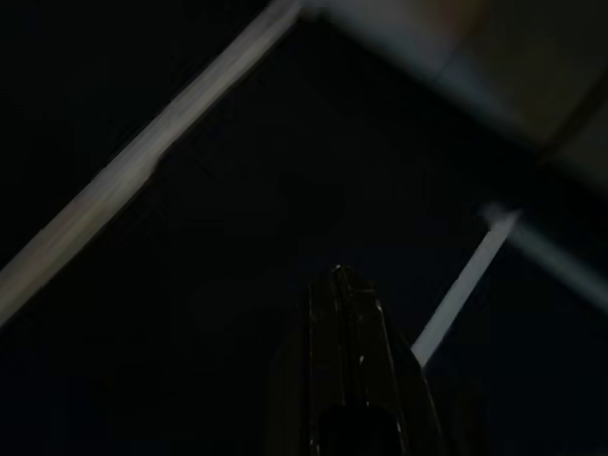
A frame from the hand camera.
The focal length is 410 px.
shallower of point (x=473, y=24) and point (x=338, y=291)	Point (x=338, y=291).
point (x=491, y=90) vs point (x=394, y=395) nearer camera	Point (x=394, y=395).
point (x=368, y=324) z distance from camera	3 in.
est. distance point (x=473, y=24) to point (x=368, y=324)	37 in.
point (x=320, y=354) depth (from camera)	3 in.
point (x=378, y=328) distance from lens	3 in.
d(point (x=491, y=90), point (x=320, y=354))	37 in.
